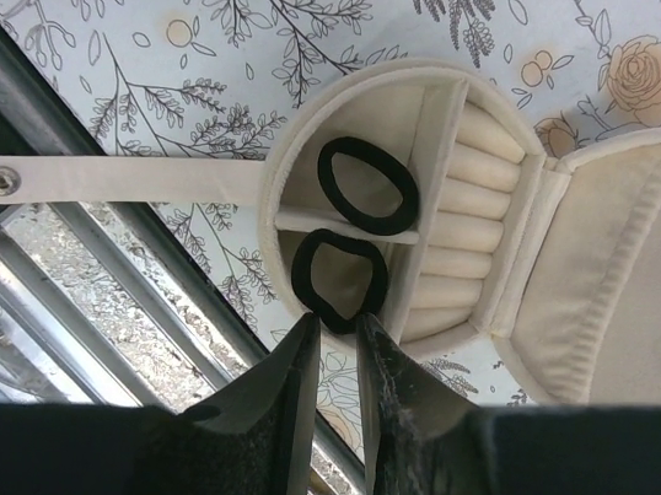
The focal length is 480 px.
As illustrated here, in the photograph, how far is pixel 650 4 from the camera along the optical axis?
17.5 centimetres

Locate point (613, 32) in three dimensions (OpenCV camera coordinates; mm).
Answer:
(105, -80, 177)

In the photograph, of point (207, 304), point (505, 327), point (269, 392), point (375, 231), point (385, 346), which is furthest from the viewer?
point (207, 304)

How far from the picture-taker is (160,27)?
175mm

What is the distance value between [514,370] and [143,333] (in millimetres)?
145

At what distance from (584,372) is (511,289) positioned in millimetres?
37

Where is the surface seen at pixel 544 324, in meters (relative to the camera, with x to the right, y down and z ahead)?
(0.075, 0.027, 0.166)

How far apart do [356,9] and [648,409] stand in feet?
0.565

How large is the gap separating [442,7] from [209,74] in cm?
8.8

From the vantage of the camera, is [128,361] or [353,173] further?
[128,361]

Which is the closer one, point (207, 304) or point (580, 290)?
point (580, 290)

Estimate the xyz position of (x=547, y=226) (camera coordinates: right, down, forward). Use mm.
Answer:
(74, -7, 163)

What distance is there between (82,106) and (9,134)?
28 mm

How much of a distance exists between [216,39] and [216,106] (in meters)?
0.023

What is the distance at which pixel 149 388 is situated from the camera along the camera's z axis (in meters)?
0.202

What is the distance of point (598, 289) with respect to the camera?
0.157 meters

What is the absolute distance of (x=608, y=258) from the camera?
0.511 feet

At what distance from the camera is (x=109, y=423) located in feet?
0.108

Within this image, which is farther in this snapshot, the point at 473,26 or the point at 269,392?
the point at 473,26

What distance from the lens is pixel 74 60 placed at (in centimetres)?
17.6

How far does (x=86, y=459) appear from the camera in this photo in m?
0.031

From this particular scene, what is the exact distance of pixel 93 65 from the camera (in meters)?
0.177

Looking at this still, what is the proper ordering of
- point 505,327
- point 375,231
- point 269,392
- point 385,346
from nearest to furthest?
point 269,392 < point 385,346 < point 375,231 < point 505,327
